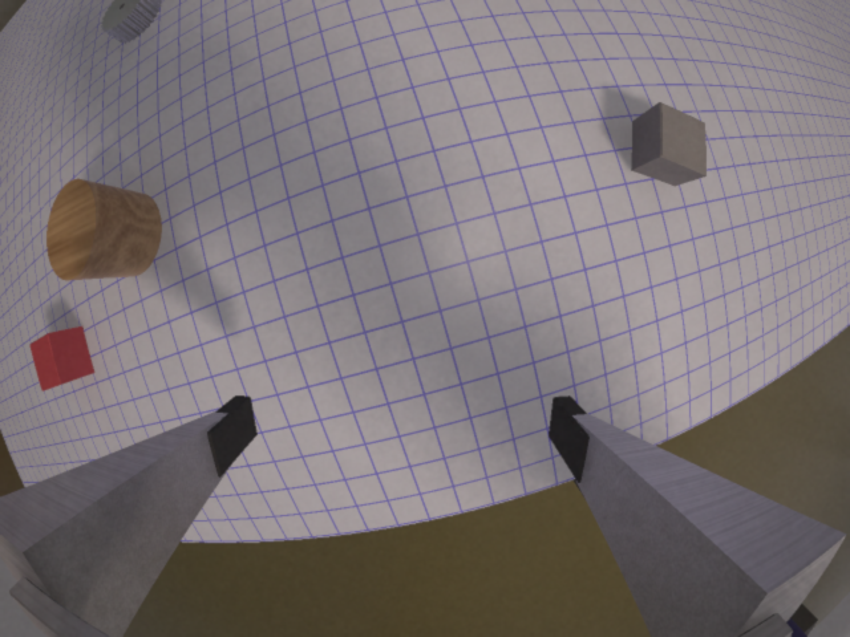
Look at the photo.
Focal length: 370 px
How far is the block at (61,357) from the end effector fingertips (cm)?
22.3 cm
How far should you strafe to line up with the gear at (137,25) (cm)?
left 19.0 cm
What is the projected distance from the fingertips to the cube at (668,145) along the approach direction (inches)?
0.9 in
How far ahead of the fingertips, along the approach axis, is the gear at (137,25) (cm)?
5.5 cm
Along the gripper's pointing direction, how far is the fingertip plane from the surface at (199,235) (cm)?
5.5 cm
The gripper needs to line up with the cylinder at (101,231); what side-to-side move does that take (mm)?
left 140 mm
